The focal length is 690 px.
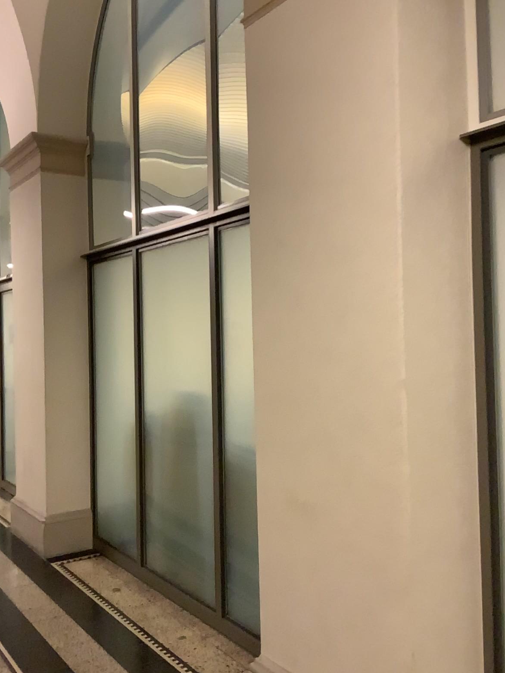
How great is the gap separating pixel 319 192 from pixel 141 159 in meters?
2.29

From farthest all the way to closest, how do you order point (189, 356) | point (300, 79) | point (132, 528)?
point (132, 528) → point (189, 356) → point (300, 79)

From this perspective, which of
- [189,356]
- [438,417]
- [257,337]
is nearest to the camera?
[438,417]

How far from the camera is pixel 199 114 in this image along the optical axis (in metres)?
3.78

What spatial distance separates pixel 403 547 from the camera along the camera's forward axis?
209 centimetres

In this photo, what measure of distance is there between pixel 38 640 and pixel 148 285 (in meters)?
2.10

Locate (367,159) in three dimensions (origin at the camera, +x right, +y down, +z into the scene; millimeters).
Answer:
(367, -564, 2188)

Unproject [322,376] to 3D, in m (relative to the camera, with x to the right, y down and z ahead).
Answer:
(0.24, 0.14, 2.40)

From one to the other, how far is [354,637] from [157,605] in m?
1.97

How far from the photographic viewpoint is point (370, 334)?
222cm

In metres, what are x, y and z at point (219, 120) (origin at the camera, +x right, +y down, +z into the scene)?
(-0.18, -1.14, 3.61)

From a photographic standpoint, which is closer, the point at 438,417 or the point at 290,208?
the point at 438,417

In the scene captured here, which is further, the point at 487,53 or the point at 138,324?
the point at 138,324

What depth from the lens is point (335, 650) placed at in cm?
236

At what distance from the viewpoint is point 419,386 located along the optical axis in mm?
2148

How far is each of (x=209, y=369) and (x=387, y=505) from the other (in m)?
1.65

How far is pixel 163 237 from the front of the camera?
13.6 feet

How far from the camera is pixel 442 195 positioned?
7.29 feet

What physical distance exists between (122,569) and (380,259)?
3.24 metres

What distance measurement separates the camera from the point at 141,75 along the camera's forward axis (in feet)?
14.3

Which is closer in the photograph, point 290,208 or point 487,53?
point 487,53

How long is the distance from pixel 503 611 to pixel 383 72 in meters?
1.74

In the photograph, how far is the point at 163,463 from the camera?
14.0ft
